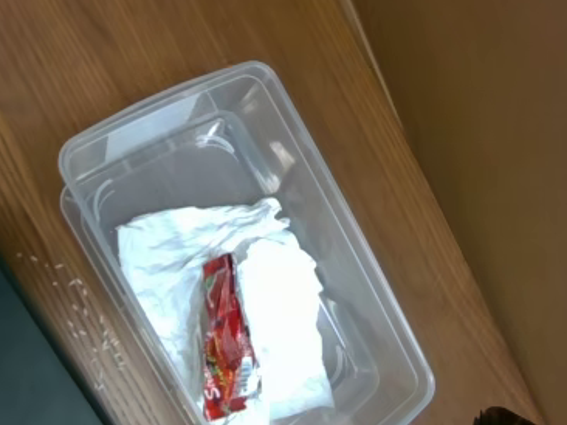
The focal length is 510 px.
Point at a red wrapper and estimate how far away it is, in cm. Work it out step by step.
Location: (230, 359)
Edges: (228, 255), (232, 413)
Apparent size = √((232 − 228)² + (413 − 255)²) = 158 px
Physical size ≈ 13.1 cm
Distance = focal length × physical size / apparent size = 510 × 13.1 / 158 = 42.3 cm
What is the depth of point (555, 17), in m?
0.389
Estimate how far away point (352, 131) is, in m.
0.539
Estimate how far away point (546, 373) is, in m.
0.551
